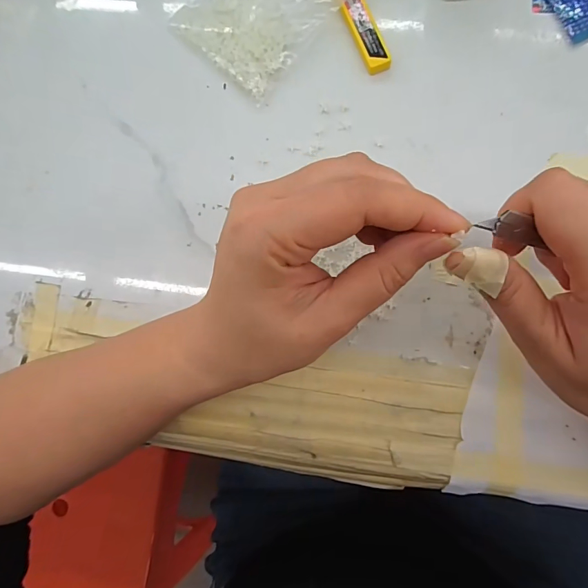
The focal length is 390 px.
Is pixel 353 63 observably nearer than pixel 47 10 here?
Yes

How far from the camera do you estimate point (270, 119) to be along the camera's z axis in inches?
9.91

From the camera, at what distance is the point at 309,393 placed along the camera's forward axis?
0.761ft

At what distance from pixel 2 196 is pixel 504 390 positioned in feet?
1.353

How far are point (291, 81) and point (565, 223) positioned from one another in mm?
190

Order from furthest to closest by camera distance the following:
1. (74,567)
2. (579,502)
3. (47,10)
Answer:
1. (74,567)
2. (47,10)
3. (579,502)

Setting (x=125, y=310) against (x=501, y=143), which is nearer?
(x=501, y=143)

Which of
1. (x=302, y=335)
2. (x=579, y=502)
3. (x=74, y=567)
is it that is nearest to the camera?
(x=302, y=335)

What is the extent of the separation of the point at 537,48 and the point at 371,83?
0.350 feet

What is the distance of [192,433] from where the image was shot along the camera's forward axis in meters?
0.246

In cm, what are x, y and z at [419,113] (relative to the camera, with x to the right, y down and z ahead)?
(8.0, -11.5, 23.6)

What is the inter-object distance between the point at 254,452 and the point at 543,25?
320mm

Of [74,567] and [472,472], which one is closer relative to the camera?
[472,472]

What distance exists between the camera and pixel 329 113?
9.62 inches

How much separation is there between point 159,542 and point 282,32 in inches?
25.13

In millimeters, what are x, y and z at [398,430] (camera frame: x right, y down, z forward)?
(61, 77, 224)

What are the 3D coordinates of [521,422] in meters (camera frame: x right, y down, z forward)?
(0.128, 0.072, 0.214)

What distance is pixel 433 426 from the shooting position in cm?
22.2

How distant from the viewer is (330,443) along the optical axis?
23.0cm

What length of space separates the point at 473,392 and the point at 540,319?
8.9cm

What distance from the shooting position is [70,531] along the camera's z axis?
1.911 ft

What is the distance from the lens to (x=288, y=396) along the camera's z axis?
23.3 centimetres

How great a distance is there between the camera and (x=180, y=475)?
0.596m
